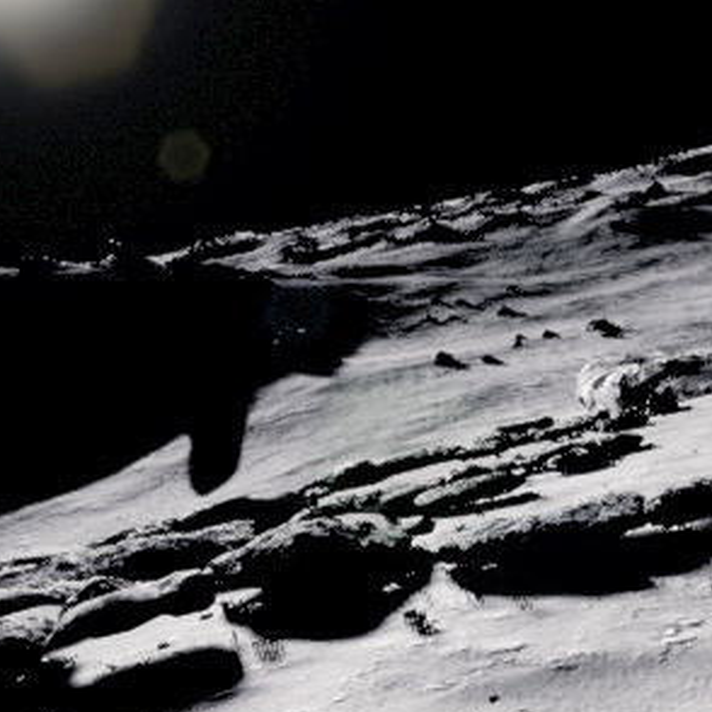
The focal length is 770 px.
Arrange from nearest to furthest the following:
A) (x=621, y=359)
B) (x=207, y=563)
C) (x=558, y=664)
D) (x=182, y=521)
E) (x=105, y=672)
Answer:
(x=558, y=664)
(x=105, y=672)
(x=207, y=563)
(x=182, y=521)
(x=621, y=359)

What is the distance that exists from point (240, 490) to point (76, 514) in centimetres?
1178

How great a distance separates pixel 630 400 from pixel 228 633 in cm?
2405

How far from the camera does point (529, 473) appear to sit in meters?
10.8

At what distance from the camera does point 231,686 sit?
3673 mm

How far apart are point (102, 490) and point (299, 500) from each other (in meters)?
47.0

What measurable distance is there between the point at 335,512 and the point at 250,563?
379 centimetres

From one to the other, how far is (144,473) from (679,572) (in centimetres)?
5490

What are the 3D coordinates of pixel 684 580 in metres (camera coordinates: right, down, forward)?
(1.46, 0.99, 4.13)

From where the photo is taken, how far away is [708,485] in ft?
16.2

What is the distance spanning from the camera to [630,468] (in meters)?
8.55

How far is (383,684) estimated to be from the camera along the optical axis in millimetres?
3309

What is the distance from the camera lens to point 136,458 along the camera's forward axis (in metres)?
60.3

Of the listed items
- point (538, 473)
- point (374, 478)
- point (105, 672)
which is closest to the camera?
point (105, 672)

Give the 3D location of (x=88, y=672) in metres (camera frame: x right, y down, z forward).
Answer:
(-1.57, 1.78, 4.60)

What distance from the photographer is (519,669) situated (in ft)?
10.7

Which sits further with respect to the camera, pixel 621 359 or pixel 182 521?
pixel 621 359

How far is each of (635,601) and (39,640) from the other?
116 inches

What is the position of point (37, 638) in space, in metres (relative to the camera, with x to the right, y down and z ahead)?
(-1.74, 1.49, 4.25)

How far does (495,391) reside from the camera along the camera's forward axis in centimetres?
5491

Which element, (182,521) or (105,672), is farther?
(182,521)

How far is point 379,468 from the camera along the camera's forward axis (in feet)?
59.7
